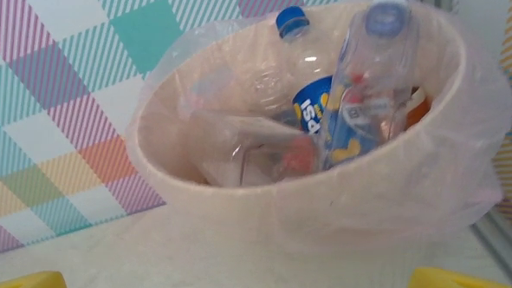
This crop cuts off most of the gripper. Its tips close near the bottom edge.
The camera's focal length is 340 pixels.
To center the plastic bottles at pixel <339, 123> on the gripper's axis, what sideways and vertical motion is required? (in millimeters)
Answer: Right: 85 millimeters, then down: 23 millimeters.
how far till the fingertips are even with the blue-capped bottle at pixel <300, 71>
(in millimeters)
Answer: About 304 millimeters.
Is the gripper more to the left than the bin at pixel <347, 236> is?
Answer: Yes.
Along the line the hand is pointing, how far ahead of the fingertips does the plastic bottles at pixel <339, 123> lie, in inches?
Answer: About 7.5 inches.
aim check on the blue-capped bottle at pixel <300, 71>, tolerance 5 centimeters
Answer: No.
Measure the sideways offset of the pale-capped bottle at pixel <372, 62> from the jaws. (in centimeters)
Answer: Right: 11.7 centimeters.
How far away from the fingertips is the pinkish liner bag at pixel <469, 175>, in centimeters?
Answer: About 15.4 centimeters.
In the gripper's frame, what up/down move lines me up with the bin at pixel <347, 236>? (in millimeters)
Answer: Down: 55 millimeters.
